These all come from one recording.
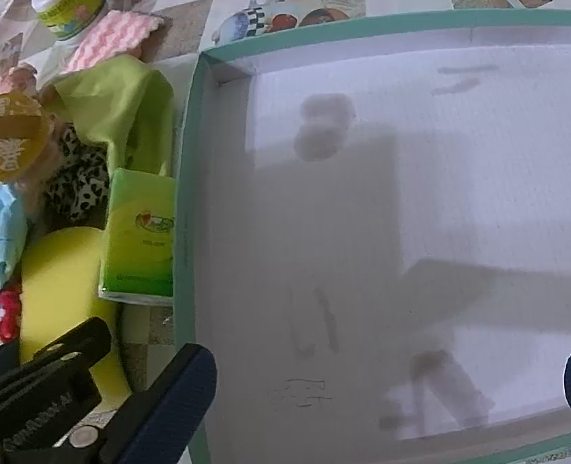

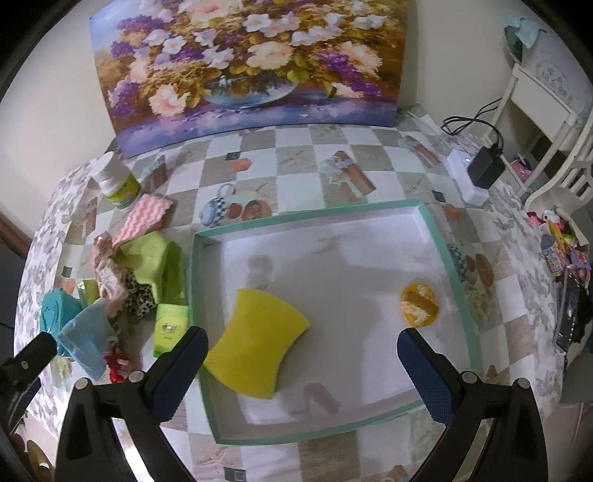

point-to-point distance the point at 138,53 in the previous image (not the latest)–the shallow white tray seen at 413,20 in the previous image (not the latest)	20.6 centimeters
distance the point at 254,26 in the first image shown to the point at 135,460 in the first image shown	28.2 centimeters
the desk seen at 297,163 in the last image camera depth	32.7 centimeters
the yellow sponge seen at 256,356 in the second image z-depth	19.2 centimeters
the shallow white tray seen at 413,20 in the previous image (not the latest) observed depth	21.5 centimeters
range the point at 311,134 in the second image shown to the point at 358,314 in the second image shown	31.1 centimeters
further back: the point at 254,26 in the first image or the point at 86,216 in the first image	The point at 254,26 in the first image
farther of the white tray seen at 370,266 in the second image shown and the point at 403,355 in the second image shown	The white tray seen at 370,266 in the second image shown
